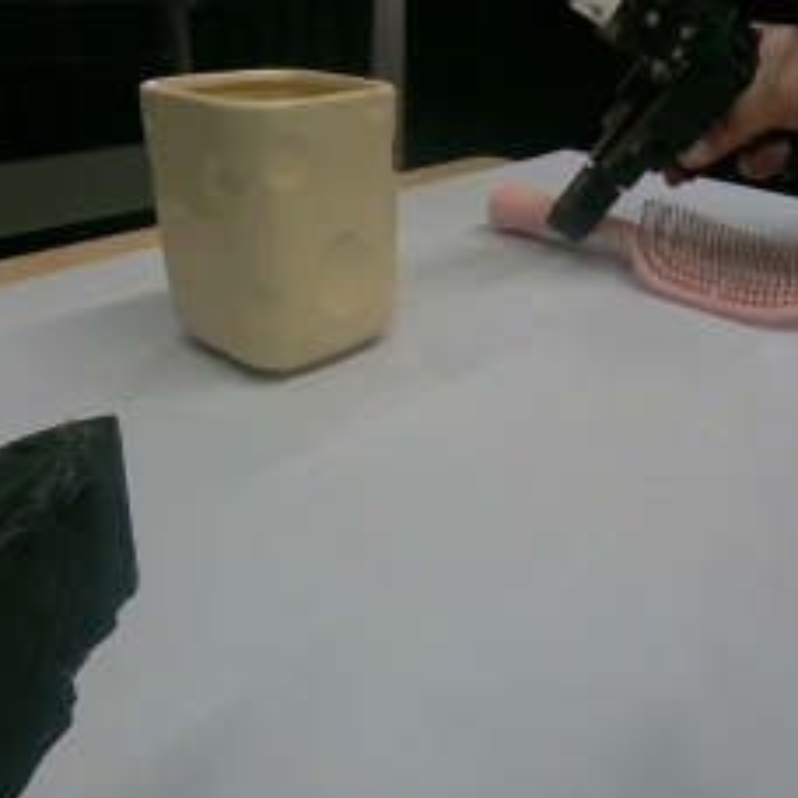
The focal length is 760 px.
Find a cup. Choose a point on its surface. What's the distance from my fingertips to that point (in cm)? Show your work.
Where the fingertips would meet: at (503, 464), depth ≈ 11.2 cm
Cup: at (267, 138), depth ≈ 26.7 cm
Forward = object depth - fingertip depth = 26.7 - 11.2 = 15.5 cm
Right of the fingertips ≈ -6.8 cm
Down from the fingertips ≈ -10.6 cm
Total distance = √(forward² + right² + down²) = √(15.5² + (-6.8)² + (-10.6)²) = 20.0 cm
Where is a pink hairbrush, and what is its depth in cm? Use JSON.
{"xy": [764, 281], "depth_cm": 40.9}
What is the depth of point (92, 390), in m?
0.307
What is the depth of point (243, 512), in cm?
24.3
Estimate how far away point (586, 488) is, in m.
0.262
